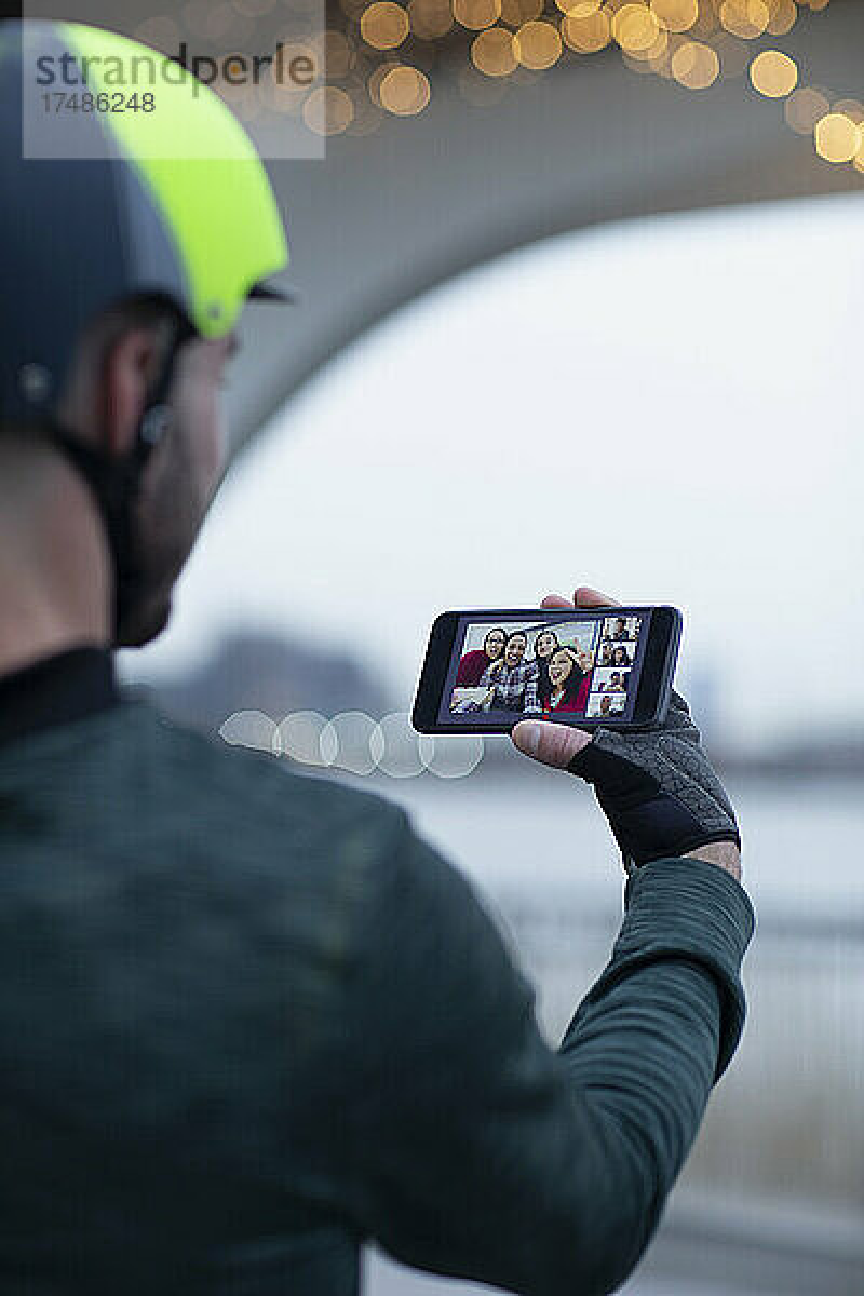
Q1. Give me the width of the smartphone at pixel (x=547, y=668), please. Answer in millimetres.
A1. 60 mm

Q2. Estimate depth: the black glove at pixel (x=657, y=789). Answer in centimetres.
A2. 133.3 cm

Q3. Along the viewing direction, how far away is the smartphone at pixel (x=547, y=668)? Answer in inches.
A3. 56.4 in

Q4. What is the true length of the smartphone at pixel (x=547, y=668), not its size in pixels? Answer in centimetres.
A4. 14.4 cm

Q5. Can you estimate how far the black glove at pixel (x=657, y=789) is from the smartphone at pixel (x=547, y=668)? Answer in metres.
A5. 0.127 m

